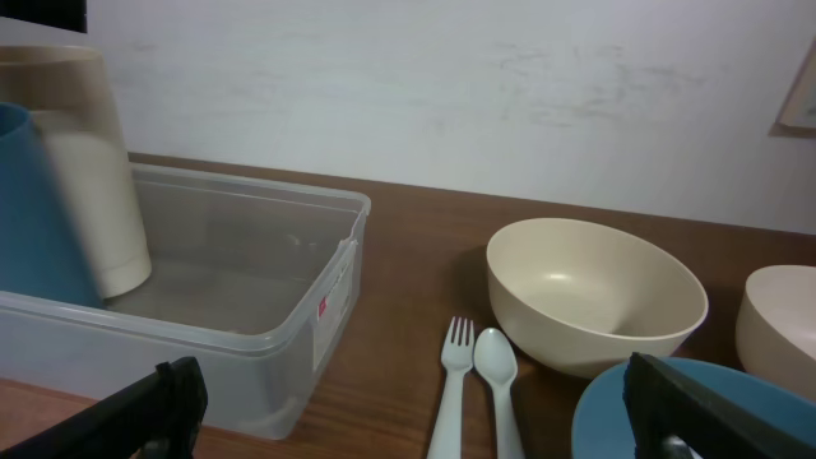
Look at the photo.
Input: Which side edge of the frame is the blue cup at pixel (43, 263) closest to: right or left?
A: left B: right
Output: A
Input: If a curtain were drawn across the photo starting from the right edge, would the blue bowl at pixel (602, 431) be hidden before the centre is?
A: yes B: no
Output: A
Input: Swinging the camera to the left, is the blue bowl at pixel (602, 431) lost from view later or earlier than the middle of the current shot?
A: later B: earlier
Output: B
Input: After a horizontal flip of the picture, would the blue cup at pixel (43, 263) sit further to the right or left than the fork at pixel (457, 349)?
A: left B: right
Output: B
